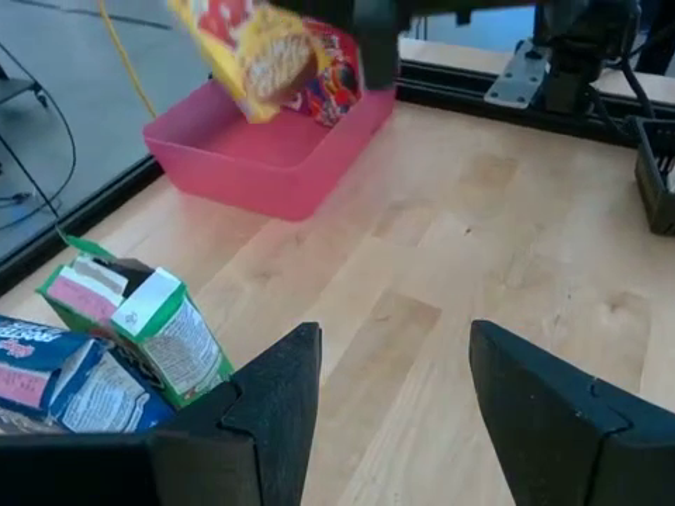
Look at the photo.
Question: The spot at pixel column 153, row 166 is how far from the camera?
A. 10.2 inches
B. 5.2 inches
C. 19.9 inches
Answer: C.

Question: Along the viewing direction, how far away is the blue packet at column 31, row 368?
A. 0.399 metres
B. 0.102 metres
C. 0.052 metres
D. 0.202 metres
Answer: D.

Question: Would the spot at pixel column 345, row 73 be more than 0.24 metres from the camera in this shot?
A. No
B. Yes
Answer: B.

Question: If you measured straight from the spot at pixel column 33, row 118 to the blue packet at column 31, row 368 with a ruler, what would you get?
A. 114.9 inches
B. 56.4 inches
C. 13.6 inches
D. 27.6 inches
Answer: A.

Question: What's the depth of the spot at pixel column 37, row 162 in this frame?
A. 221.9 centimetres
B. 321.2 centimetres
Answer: A.

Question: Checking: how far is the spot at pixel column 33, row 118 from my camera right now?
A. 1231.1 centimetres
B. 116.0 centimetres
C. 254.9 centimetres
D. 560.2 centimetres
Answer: C.

